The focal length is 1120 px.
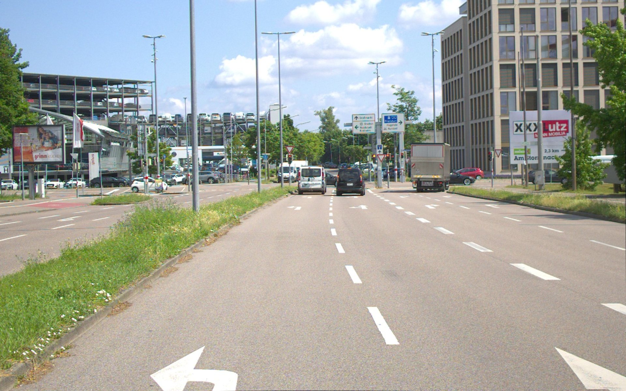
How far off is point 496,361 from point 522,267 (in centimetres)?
993

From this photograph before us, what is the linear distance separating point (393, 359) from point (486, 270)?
9125 millimetres

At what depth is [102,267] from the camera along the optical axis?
53.6 feet

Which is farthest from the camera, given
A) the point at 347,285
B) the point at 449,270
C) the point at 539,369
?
the point at 449,270

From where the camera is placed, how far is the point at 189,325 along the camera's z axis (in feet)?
38.1

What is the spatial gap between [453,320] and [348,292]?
2.96m

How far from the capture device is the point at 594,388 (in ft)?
27.1

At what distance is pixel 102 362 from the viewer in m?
9.33

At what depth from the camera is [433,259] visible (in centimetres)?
2100

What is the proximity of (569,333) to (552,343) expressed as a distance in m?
0.70

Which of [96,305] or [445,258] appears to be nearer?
[96,305]

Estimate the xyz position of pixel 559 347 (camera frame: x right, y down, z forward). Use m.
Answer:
(2.28, 1.43, 10.28)

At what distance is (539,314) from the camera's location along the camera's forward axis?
1275 centimetres

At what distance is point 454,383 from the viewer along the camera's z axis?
8441 mm

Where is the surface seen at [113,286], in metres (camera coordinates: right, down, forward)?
(-2.31, 1.10, 13.08)

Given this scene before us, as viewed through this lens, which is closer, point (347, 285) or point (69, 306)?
point (69, 306)

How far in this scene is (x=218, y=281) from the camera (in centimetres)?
1647

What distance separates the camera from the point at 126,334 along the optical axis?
10.9 metres

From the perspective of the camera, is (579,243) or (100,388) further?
(579,243)

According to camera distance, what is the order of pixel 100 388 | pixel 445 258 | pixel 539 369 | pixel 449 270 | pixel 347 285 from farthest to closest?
pixel 445 258, pixel 449 270, pixel 347 285, pixel 539 369, pixel 100 388

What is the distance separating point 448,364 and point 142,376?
8.37 ft

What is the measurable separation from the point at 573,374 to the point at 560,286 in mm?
7202

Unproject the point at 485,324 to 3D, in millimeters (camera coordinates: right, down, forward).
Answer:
(1864, 1408, 11924)
